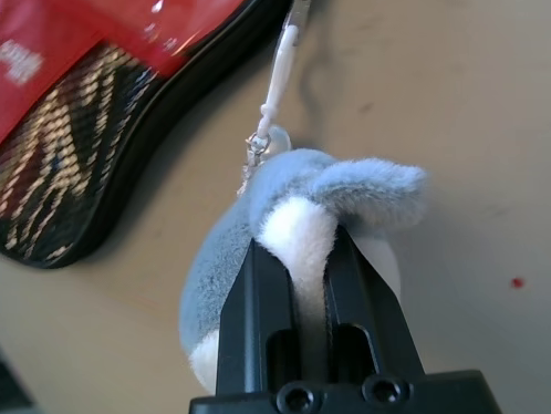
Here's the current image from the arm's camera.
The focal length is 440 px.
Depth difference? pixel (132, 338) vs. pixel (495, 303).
0.070 m
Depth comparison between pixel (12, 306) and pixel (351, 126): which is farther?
pixel (12, 306)
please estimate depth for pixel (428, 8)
0.187 m
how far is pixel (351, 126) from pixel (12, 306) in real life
0.240 m
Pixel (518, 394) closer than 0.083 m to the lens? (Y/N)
N
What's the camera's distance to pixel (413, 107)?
0.191 m
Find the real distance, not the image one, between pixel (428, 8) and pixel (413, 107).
0.044 m
